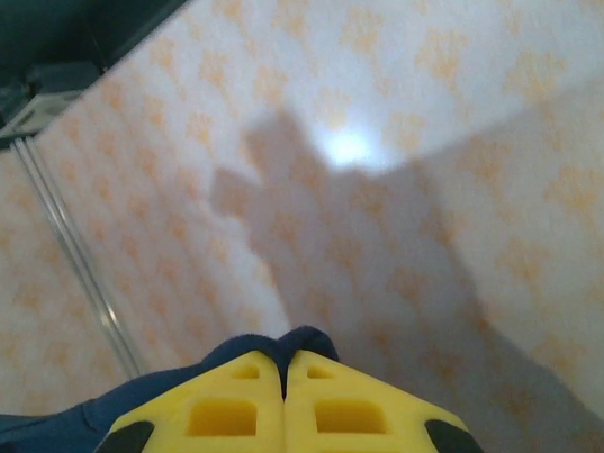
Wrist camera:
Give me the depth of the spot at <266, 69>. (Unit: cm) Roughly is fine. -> 57 cm.
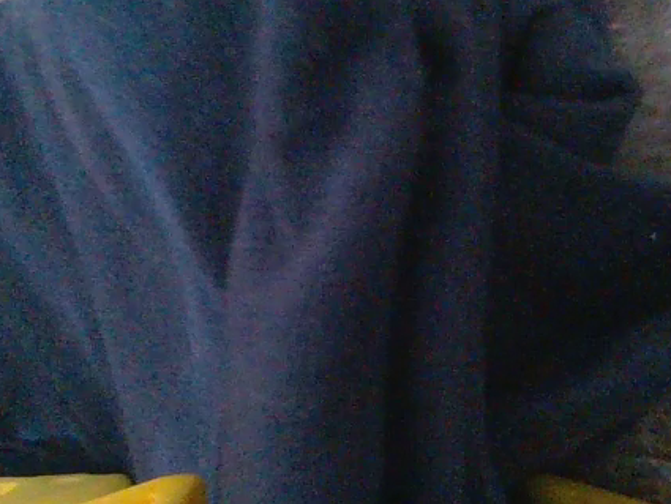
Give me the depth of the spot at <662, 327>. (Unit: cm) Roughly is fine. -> 7 cm.
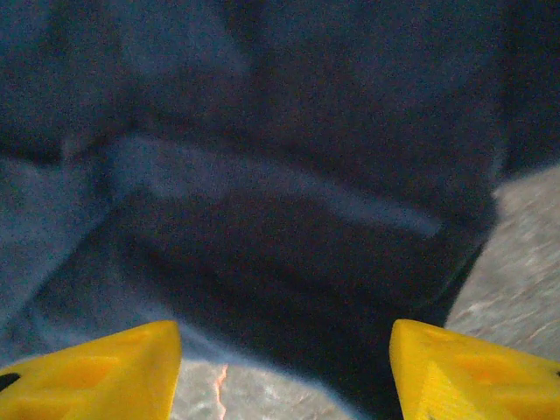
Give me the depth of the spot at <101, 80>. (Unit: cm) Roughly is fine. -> 12 cm.
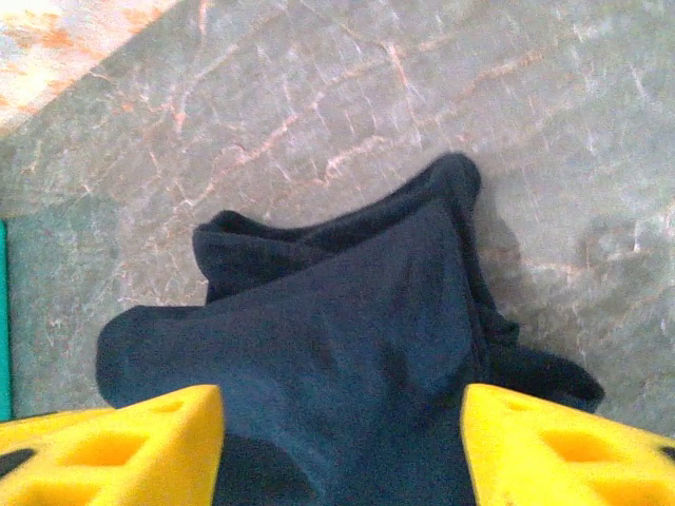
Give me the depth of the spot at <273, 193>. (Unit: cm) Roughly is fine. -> 24 cm.
